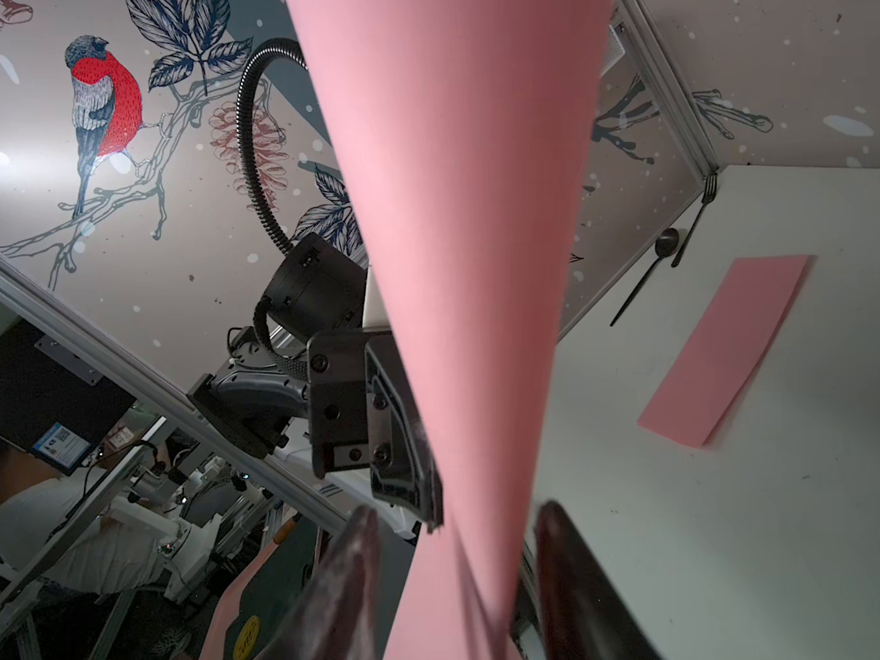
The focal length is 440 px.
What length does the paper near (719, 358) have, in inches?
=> 12 in
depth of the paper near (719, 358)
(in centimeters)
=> 59 cm
